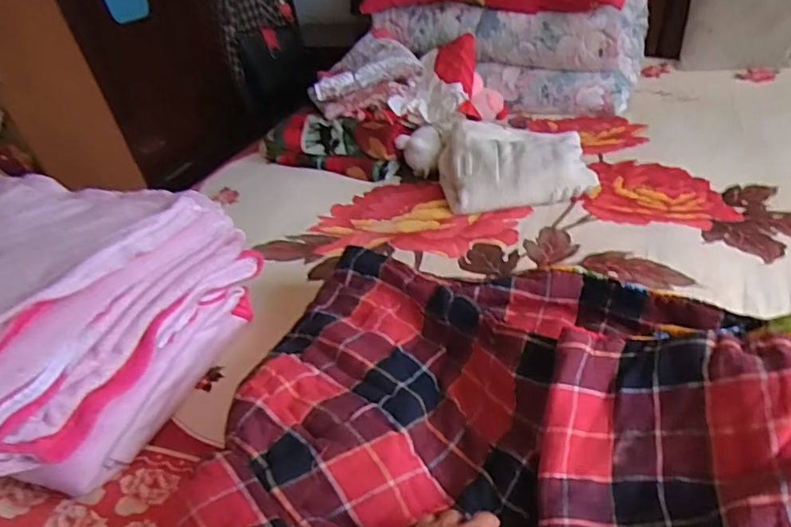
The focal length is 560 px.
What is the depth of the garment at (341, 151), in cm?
136.6
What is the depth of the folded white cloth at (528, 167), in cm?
121.7
